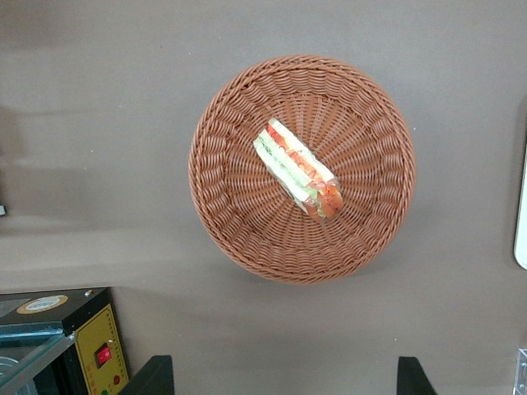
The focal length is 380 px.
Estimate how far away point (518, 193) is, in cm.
55.2
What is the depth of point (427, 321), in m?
0.61
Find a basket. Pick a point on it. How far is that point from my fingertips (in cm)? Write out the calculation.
Where the fingertips would meet: at (288, 362), depth ≈ 16.3 cm
Basket: at (343, 117), depth ≈ 51.6 cm
Forward = object depth − fingertip depth = 51.6 − 16.3 = 35.3 cm
Right of the fingertips ≈ 4.9 cm
Down from the fingertips ≈ -22.0 cm
Distance = √(forward² + right² + down²) = √(35.3² + 4.9² + (-22.0)²) = 41.9 cm
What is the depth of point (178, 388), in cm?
63.8
